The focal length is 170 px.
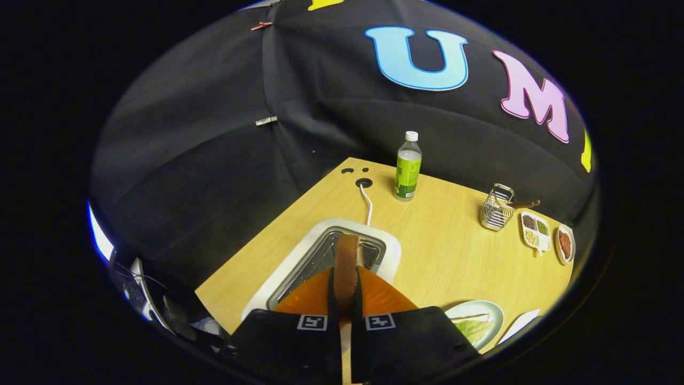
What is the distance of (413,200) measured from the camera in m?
0.488

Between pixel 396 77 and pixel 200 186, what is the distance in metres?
0.790

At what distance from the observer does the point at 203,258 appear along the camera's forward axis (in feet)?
1.669

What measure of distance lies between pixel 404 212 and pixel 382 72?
20.44 inches

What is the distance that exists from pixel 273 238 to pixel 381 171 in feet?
1.505

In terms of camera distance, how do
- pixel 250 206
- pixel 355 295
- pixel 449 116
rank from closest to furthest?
pixel 355 295 < pixel 449 116 < pixel 250 206

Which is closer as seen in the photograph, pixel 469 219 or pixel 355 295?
pixel 355 295

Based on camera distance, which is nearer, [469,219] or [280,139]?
[469,219]

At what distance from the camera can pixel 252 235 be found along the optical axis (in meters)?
0.710

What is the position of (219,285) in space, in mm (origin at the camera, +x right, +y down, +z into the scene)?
(-316, 244, 296)

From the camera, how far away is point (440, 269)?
299mm

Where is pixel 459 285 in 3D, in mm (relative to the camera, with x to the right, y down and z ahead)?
(225, 197, 258)

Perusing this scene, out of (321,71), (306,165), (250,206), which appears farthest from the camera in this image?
(306,165)

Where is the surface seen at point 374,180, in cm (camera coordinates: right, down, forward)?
(9.5, -7.6, 59.4)

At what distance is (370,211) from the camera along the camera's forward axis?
452mm

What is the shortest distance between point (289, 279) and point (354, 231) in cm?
9.7

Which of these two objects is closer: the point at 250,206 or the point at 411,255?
the point at 411,255

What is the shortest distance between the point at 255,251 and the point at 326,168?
0.556 meters

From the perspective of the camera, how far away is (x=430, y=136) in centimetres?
50.8

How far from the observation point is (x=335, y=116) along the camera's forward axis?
2.067 ft

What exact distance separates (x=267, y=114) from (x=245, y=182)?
34.0 cm

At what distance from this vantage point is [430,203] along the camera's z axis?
1.524 feet

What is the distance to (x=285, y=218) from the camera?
0.482 meters
